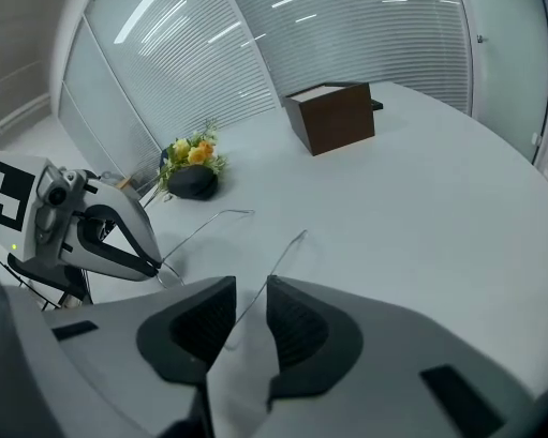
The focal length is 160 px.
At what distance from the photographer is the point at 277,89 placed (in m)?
0.68

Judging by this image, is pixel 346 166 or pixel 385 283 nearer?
pixel 385 283

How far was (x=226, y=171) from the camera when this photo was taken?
369mm

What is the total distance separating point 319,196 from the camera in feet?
0.68

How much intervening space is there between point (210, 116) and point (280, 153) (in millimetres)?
832

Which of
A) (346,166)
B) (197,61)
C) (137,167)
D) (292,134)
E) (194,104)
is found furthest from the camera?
(137,167)

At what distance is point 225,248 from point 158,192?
0.39m

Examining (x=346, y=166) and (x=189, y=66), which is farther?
(x=189, y=66)

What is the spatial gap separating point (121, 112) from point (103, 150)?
99.0cm

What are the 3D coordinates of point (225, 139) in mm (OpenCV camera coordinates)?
(-202, -339, 618)

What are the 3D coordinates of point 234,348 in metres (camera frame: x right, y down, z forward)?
(-0.029, 0.109, 0.116)

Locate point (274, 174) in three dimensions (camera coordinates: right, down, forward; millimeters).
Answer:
(1, -81, 284)

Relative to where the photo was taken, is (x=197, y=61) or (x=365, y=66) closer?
(x=365, y=66)

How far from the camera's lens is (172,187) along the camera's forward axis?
325 mm

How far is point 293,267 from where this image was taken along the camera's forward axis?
155 mm

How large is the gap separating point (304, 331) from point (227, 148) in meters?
0.56

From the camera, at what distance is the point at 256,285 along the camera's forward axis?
0.15 metres

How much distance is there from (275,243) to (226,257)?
0.06 metres

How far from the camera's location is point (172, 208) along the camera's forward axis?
0.34 m

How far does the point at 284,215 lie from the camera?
0.21 metres

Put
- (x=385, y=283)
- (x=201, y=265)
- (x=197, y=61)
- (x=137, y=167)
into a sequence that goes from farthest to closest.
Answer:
(x=137, y=167), (x=197, y=61), (x=201, y=265), (x=385, y=283)

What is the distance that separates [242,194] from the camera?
0.895 feet

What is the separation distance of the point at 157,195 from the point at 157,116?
98.7 cm
